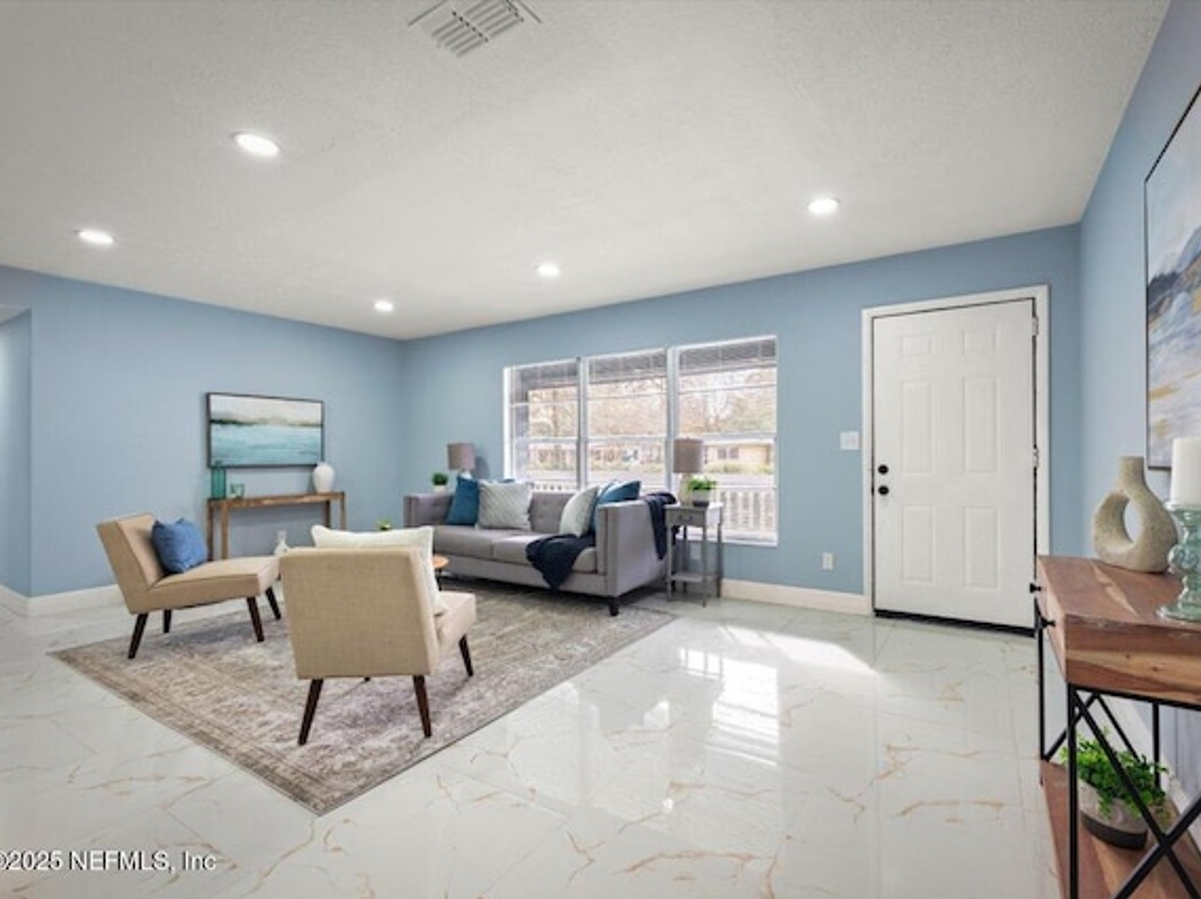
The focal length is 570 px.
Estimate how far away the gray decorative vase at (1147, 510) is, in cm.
154.1
